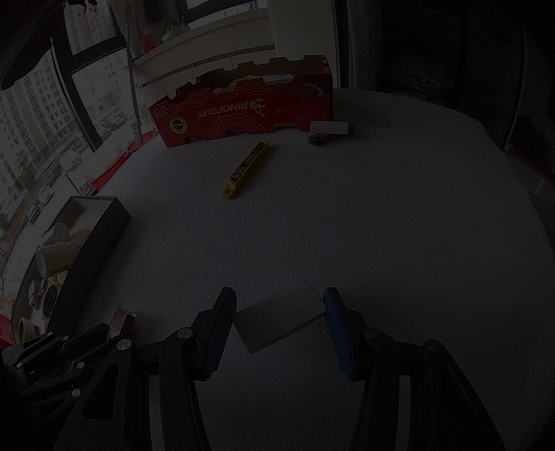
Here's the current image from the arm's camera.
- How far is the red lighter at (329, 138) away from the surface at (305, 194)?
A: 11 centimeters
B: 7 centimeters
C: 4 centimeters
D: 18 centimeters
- A
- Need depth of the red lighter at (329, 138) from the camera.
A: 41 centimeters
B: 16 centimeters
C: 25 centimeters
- C
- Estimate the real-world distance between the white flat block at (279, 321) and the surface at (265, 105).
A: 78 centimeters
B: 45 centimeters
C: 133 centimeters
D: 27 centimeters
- D
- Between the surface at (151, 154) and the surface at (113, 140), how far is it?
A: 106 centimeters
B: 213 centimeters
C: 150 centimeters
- A
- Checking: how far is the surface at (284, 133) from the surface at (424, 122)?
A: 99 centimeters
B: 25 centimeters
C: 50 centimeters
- B
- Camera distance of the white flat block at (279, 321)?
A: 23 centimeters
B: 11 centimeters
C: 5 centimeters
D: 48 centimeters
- B
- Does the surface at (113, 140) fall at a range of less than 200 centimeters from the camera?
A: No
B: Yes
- B
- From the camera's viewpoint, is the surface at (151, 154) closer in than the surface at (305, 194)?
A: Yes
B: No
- B
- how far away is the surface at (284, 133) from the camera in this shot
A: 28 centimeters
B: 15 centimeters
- A
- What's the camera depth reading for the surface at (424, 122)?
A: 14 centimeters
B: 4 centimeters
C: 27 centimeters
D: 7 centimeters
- C
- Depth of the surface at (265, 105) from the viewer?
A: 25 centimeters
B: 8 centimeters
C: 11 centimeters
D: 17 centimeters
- A
